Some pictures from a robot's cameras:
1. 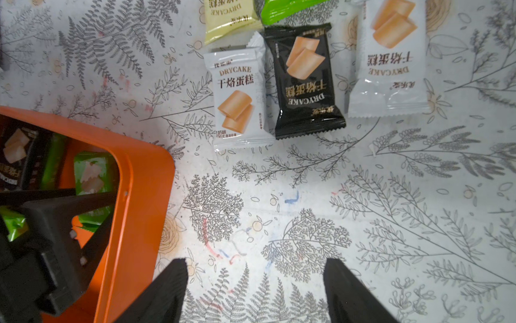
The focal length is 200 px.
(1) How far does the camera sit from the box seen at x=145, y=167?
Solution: 16.0 cm
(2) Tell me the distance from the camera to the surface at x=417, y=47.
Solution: 14.3 cm
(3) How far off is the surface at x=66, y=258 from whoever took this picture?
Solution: 14.1 cm
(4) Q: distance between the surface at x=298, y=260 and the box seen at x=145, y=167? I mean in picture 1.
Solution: 14.8 cm
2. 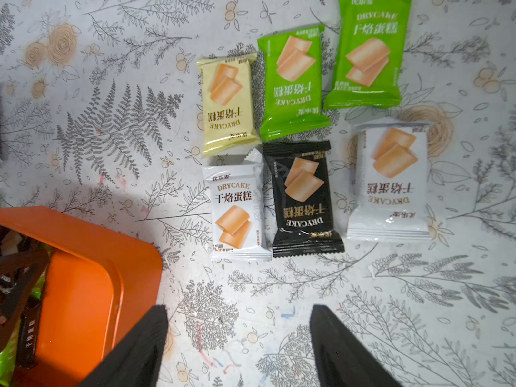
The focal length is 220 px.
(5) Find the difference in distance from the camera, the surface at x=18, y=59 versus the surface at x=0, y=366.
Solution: 4.0 cm
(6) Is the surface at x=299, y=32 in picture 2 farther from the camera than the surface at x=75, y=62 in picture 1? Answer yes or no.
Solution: no
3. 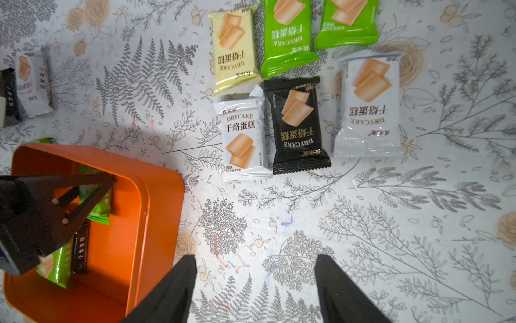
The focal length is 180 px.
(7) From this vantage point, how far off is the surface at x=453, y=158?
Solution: 15.6 cm
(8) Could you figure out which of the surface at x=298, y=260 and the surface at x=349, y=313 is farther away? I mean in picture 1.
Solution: the surface at x=298, y=260
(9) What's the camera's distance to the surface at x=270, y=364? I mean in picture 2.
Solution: 19.2 cm
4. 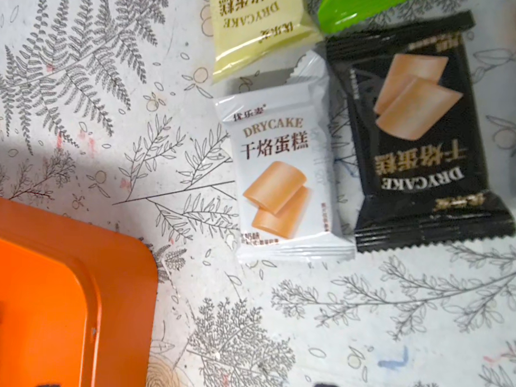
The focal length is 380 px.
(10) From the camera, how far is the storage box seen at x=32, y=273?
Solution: 24.5 cm
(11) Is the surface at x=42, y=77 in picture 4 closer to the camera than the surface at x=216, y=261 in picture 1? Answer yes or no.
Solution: no
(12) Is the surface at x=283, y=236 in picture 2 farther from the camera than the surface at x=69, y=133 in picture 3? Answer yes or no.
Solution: no
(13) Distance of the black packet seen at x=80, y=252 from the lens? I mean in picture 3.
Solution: 24.3 cm
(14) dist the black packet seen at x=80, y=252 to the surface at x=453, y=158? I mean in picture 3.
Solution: 43.1 cm
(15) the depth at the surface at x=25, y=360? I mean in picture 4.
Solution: 25.2 cm
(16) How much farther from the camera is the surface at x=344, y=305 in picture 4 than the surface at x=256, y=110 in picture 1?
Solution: 2.6 cm
